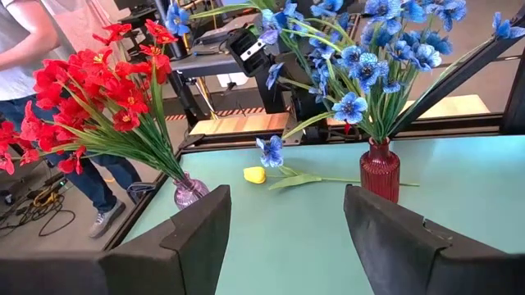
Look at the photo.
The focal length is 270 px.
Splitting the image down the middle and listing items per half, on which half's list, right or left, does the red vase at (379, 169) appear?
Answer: right
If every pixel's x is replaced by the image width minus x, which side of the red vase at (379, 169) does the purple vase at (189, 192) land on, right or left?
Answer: right
